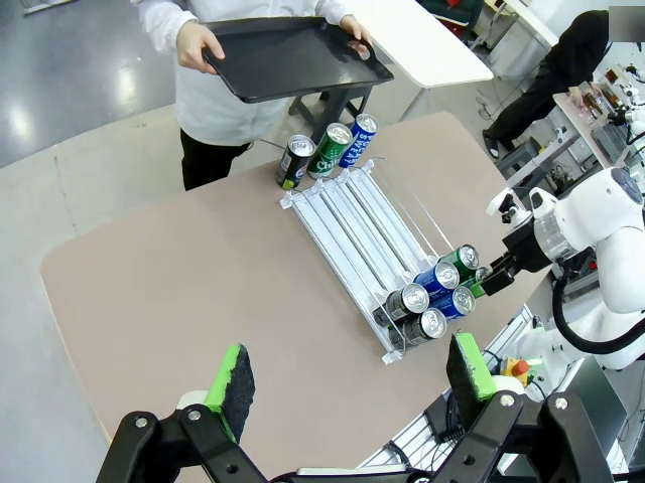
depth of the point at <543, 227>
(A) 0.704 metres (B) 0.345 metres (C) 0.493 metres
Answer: (C)
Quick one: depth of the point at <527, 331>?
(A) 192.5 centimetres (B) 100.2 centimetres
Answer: (B)
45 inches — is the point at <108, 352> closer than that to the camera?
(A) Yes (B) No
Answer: (A)
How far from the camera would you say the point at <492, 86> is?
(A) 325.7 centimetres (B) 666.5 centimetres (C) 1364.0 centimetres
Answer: (A)
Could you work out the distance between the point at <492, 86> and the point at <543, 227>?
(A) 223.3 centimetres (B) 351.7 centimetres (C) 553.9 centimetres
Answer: (B)
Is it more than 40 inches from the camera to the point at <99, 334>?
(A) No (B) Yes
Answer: (A)
